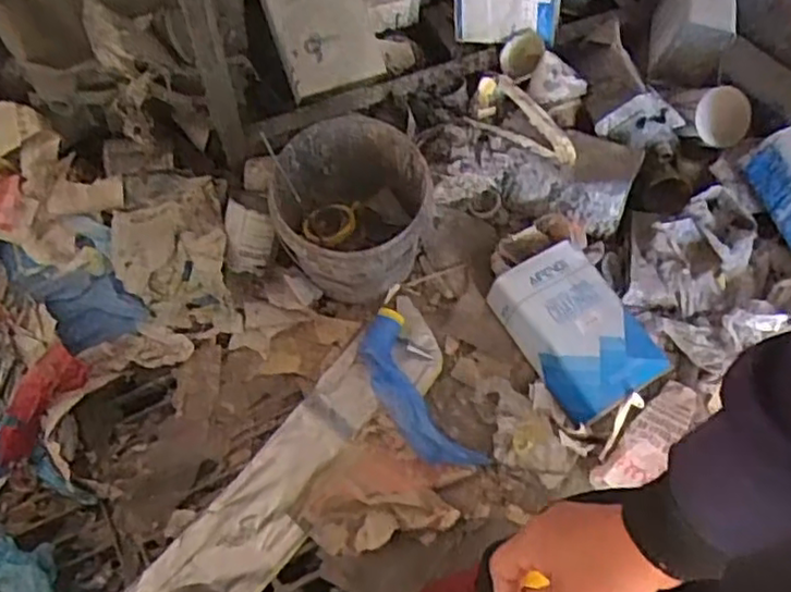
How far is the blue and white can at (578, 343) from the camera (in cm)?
129.9
